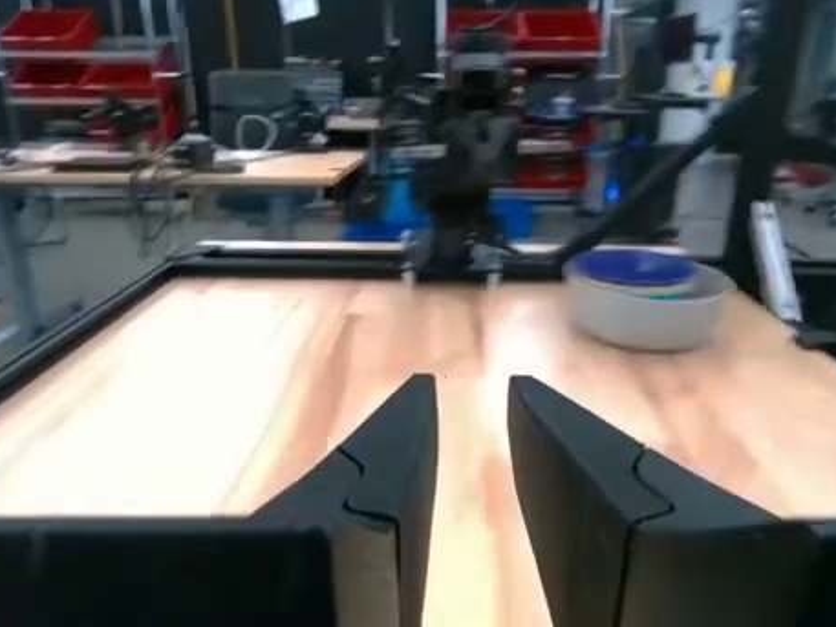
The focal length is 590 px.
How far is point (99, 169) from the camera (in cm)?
232.5
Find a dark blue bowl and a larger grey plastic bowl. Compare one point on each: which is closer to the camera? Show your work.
Dark blue bowl: at (644, 269), depth ≈ 64.6 cm
Larger grey plastic bowl: at (641, 324), depth ≈ 57.9 cm
Comparison: 57.9 < 64.6
Answer: larger grey plastic bowl
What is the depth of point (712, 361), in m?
0.569
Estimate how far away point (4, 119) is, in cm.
504.6
